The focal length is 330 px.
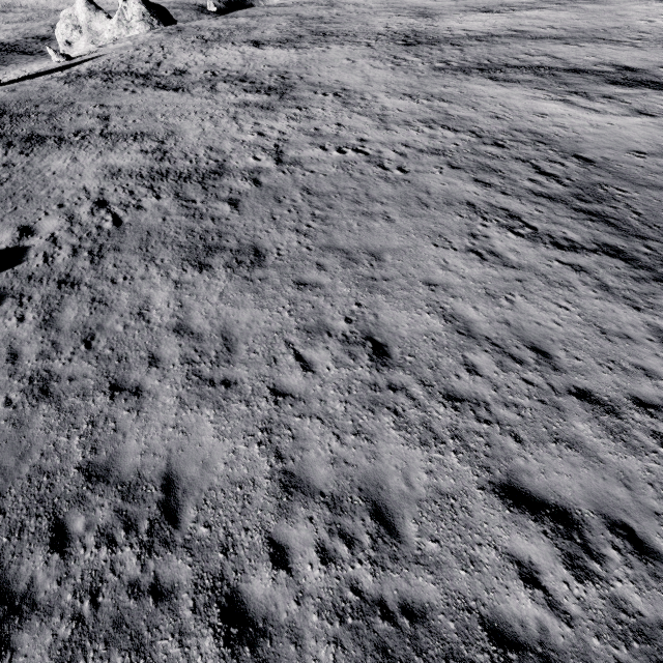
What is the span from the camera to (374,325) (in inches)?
370

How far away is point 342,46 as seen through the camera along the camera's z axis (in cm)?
3884

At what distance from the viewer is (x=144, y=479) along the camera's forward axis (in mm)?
6789

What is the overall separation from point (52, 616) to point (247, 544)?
124 inches

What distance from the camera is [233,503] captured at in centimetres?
638

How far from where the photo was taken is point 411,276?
10758 mm

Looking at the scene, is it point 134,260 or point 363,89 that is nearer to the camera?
point 134,260

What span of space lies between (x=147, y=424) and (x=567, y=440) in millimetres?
9156

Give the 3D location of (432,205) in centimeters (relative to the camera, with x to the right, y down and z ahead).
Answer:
(416, -519, 1366)

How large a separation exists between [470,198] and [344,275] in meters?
7.20

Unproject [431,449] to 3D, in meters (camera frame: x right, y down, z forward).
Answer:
(2.08, 2.45, 6.90)

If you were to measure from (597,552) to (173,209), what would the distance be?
17017 millimetres

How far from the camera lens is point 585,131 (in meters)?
18.2

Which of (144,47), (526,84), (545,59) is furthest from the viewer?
(144,47)

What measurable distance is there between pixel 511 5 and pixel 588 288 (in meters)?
66.8

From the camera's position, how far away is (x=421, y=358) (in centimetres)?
851

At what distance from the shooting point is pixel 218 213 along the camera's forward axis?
46.1 ft

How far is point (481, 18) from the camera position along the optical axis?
4628 centimetres

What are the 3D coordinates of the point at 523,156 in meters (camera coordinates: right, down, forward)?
(9.47, -8.61, 16.34)

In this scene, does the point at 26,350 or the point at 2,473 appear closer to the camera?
the point at 2,473

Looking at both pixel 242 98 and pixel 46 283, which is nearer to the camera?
pixel 46 283

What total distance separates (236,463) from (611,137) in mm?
23632

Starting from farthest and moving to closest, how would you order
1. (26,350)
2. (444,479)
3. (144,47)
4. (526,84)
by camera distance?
(144,47)
(526,84)
(26,350)
(444,479)
